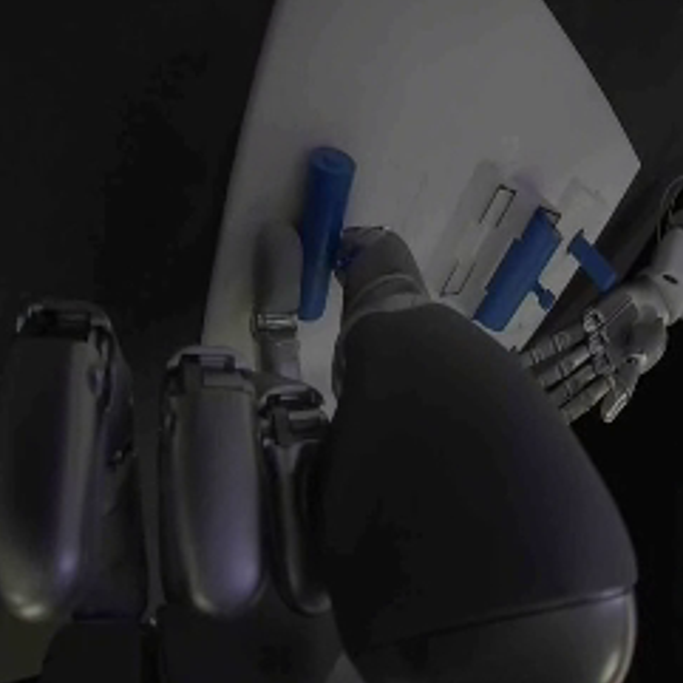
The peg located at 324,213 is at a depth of 5in.
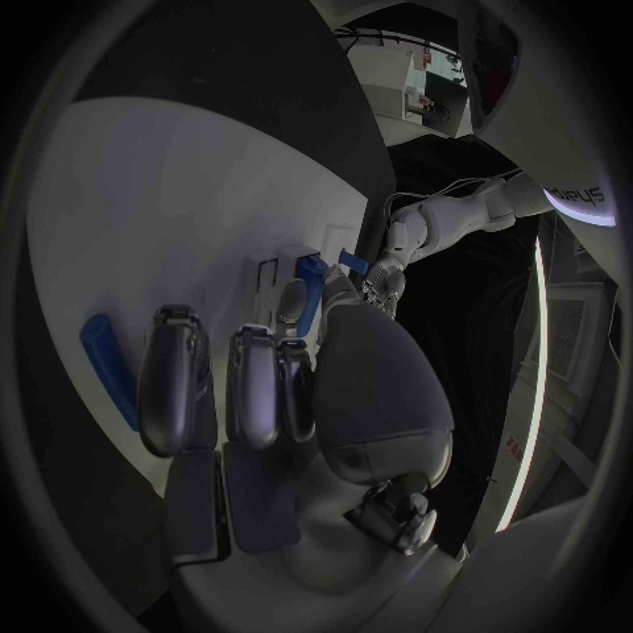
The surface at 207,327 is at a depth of 4in.
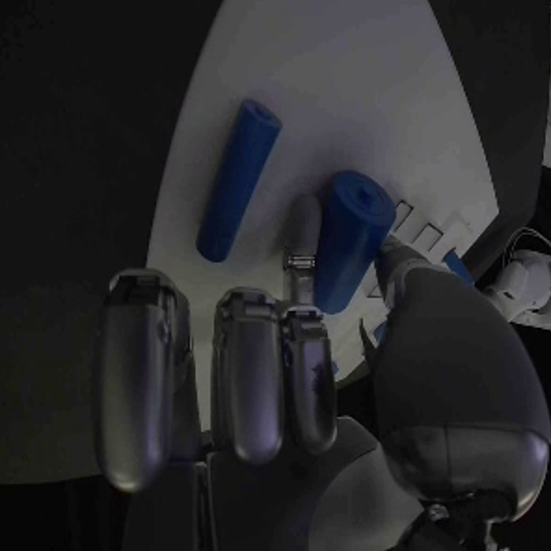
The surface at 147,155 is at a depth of 3in.
